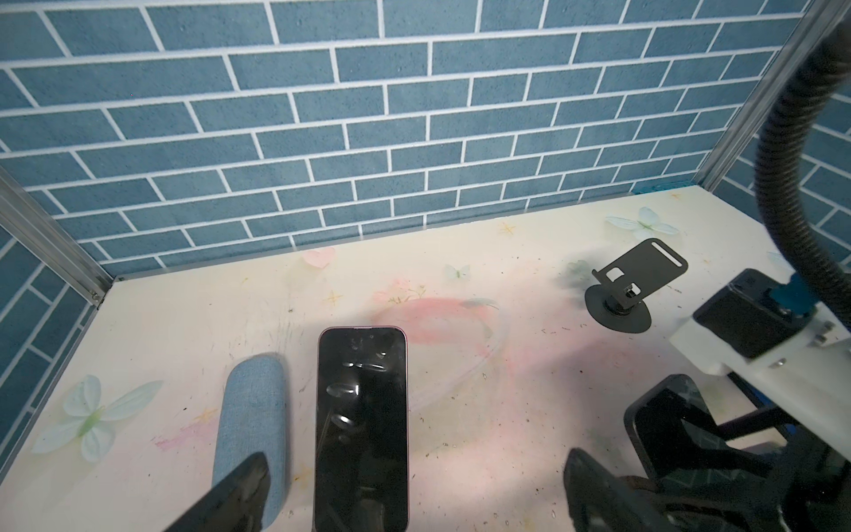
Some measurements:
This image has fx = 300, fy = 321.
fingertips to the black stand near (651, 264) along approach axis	26.6cm.
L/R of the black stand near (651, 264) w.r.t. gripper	Right.
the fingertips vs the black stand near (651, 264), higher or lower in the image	Lower.
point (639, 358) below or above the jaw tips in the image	Above.
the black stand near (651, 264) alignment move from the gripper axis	28.8cm right, 4.6cm down.
